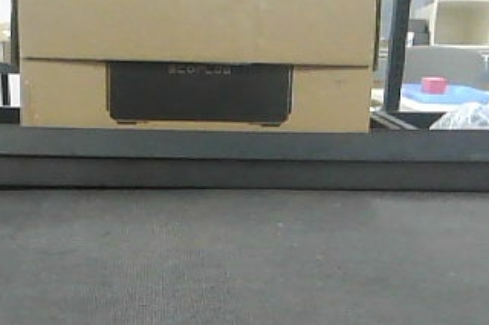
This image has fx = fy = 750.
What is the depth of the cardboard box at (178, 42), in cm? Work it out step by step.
Actual size ~ 45.4 cm
Opposite edges: (20, 39), (375, 46)
Apparent size = sqrt((375 - 20)**2 + (46 - 39)**2) = 355 px
Distance from the camera = focal length * actual size / apparent size = 750 * 45.4 / 355 = 95.9 cm
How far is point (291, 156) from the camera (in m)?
0.96
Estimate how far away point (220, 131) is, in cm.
95.0
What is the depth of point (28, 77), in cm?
98.3
